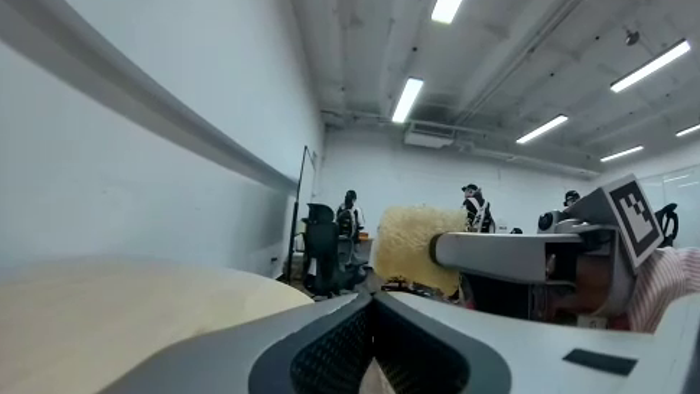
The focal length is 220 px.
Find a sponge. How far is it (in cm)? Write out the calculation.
Position in the image: (416, 248)
Edges: (413, 284), (423, 205)
Span in the image = √((423 − 413)² + (284 − 205)²) = 80 px
Actual span ≈ 6.3 cm
Distance = focal length × actual span ÷ span in the image = 220 × 6.3 ÷ 80 = 17.3 cm
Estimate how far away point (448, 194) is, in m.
4.541
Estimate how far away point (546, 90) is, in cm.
302.4
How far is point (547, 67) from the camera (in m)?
2.528
